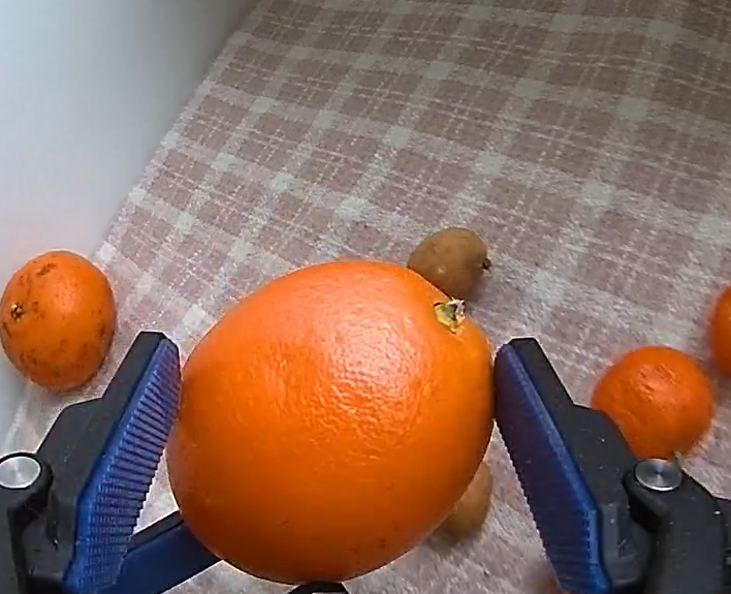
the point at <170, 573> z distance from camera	156 mm
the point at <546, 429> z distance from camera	95 mm
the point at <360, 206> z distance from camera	276 mm
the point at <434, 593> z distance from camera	195 mm
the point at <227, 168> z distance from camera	332 mm
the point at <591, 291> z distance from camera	211 mm
